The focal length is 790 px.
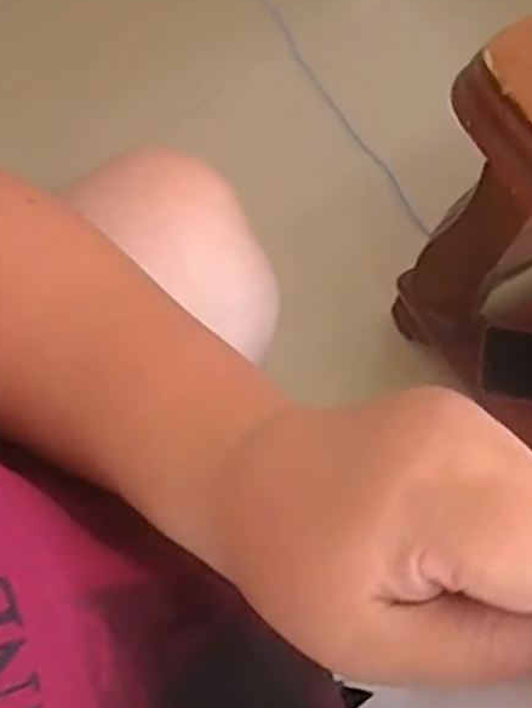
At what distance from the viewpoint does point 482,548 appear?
19.0 cm

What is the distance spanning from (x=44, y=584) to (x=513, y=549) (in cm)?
11.7

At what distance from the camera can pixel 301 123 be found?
1.04 meters

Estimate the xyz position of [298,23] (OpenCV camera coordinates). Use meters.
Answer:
(0.047, -0.467, 1.088)

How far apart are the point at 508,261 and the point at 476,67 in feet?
1.12

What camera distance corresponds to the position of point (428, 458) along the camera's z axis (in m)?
0.20

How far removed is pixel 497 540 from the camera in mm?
189

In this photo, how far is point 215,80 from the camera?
105.8cm

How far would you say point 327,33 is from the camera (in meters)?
1.10

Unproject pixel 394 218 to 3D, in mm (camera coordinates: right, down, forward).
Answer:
(170, -179, 1024)

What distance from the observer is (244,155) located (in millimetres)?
1054

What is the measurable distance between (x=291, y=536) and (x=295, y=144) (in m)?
0.90

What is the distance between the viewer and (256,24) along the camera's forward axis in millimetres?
1052

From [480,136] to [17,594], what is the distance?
432mm

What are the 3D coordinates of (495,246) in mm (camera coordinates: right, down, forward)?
(187, -88, 634)

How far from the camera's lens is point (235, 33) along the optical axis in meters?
1.06
